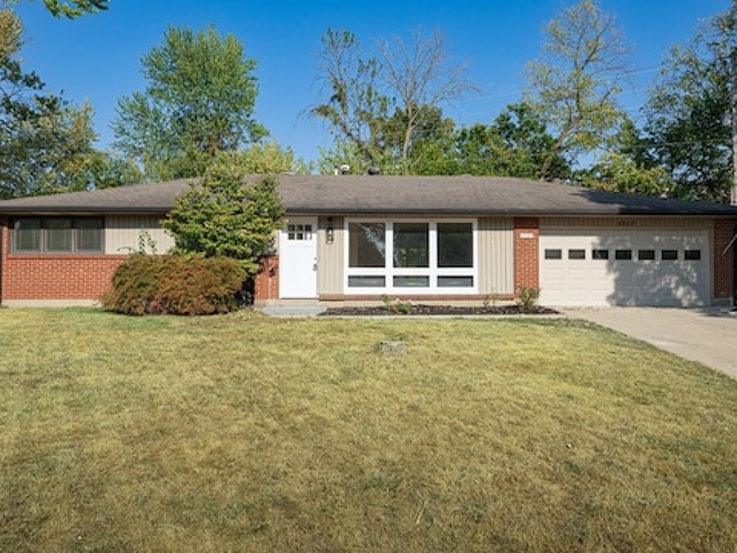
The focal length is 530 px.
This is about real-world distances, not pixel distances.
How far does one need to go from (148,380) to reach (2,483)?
245 centimetres

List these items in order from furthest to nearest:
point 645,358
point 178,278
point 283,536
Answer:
point 178,278 → point 645,358 → point 283,536

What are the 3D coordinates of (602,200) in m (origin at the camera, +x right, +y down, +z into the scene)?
(6.44, -2.09, 14.49)

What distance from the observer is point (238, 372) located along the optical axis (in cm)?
602

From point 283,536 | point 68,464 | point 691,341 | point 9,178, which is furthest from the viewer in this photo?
point 9,178

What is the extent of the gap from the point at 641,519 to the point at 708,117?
28.9m

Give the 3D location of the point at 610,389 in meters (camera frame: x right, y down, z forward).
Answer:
(2.38, 1.11, 5.21)

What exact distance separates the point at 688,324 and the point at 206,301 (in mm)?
9703

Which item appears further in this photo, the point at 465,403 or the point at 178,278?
the point at 178,278

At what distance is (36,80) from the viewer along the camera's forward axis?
2299 cm

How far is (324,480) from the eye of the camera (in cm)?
326

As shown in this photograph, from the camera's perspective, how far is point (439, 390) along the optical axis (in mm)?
5168

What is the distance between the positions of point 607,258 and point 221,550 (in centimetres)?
1339

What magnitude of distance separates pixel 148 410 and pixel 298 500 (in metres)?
2.18

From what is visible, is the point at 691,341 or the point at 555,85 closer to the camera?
the point at 691,341

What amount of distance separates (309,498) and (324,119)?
30.4 meters

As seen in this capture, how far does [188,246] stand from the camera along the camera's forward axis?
1272 cm

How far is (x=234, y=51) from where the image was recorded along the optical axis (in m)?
35.2

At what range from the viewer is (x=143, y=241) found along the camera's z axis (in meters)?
13.6

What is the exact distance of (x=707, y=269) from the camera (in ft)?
44.8

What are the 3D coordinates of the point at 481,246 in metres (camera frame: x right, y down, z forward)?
(2.92, -0.78, 13.68)

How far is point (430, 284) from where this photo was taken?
13604 mm

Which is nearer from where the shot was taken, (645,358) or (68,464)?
(68,464)
